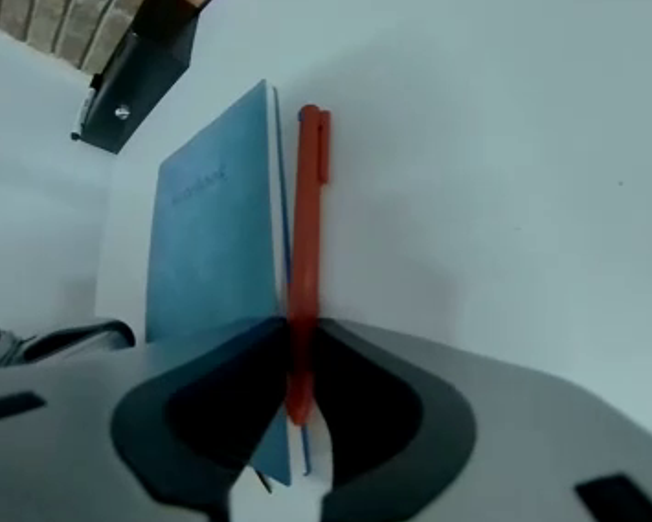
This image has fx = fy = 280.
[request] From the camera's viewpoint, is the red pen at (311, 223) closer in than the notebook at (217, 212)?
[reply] Yes
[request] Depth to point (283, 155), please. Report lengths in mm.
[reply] 142 mm
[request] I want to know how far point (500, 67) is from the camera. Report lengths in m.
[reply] 0.081 m
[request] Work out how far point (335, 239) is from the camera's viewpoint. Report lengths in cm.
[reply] 12.1 cm
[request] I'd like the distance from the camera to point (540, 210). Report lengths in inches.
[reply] 3.0 in
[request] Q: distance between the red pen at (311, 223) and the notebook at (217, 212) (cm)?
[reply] 6.7 cm
